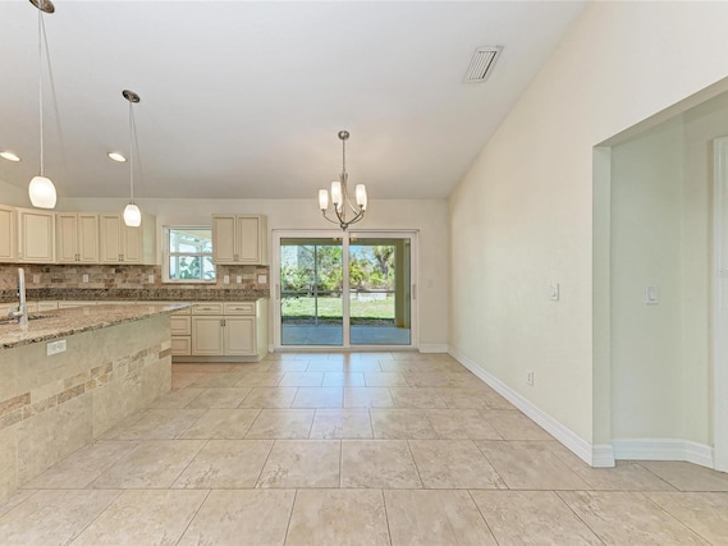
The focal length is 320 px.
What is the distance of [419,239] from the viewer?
5.35 m

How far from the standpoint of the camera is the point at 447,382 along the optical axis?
379cm

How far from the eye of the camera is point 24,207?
15.2ft

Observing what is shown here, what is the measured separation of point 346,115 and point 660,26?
2350 millimetres

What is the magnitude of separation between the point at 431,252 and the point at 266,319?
2.90 metres

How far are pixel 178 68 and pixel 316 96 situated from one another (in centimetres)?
117

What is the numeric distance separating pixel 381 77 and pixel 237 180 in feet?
8.88

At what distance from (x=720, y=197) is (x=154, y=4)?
3914 millimetres

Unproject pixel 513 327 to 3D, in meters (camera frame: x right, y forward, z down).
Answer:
(1.46, 3.20, 0.54)

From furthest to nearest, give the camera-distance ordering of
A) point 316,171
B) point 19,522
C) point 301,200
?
point 301,200 → point 316,171 → point 19,522

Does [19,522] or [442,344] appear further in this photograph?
[442,344]

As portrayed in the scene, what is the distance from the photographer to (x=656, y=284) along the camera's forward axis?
2.23m

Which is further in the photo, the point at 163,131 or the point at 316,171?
the point at 316,171

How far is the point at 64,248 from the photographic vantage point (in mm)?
4612

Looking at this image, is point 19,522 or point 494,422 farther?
point 494,422

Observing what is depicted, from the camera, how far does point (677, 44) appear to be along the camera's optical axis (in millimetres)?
1638

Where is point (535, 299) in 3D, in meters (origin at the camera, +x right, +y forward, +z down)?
(1.48, 2.84, 0.23)

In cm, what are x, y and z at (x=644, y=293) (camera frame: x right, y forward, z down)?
(188, 223, 14)

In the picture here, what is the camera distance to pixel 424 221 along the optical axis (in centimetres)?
535

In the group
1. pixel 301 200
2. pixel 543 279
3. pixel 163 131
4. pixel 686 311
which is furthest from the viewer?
pixel 301 200

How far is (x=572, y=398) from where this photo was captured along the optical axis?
236 cm

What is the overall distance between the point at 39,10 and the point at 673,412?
5.14 m

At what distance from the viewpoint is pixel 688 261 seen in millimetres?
2206
